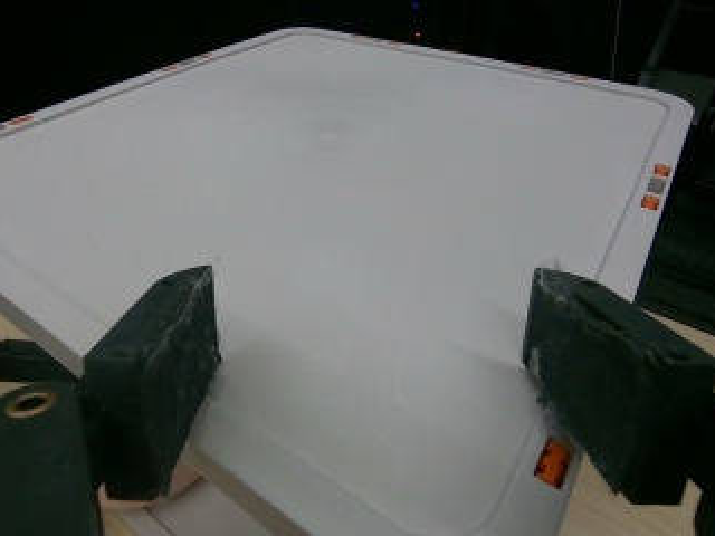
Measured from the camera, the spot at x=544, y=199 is 0.174 m away.
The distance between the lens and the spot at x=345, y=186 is 0.178 m.
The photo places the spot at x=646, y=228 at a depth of 0.158 m.
